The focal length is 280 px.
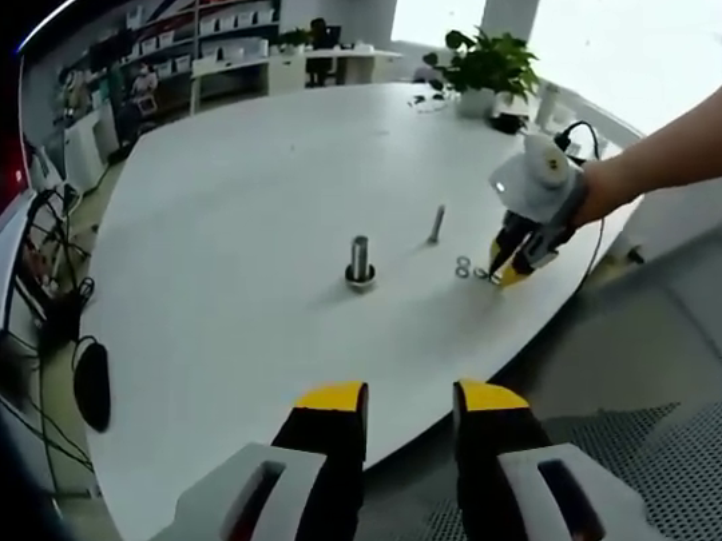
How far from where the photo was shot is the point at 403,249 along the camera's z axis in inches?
15.10

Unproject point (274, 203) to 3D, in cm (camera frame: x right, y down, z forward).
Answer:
(-14.6, -10.8, 44.7)

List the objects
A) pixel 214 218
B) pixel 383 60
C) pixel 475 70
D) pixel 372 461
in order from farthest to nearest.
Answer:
pixel 383 60 → pixel 475 70 → pixel 214 218 → pixel 372 461

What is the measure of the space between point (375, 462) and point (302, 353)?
0.129 meters

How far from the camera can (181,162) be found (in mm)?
567

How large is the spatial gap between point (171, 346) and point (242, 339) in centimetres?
9.7

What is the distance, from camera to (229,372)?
10.22 inches

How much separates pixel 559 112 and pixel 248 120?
1503 mm

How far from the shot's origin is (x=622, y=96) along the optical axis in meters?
1.237

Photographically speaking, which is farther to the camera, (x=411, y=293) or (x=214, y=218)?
(x=214, y=218)

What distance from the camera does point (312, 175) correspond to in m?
0.507

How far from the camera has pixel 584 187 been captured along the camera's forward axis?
201 millimetres

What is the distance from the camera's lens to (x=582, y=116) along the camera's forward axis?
5.367 ft

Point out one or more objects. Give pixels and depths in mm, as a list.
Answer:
- potted plant (488,66): 697 mm

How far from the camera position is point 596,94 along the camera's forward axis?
1435 millimetres

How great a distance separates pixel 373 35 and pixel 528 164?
5.029m

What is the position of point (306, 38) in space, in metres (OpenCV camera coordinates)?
(-0.781, -2.713, 2.486)

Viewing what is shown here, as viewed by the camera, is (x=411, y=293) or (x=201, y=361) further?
(x=411, y=293)
